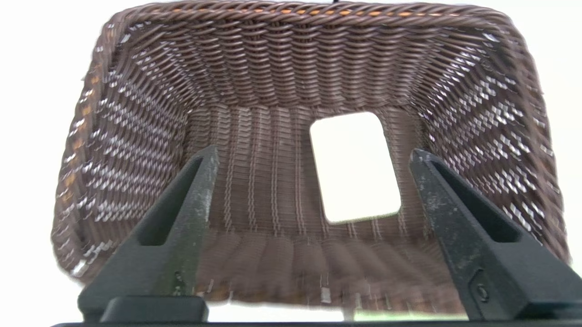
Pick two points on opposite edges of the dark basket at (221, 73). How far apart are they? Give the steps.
Physical size ≈ 30.1 cm
Edges: (66, 143), (554, 162)
Size in pixels = √((554 - 66)² + (162 - 143)²) = 488 px
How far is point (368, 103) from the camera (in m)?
0.286
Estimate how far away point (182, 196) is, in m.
0.094
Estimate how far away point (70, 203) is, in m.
0.176
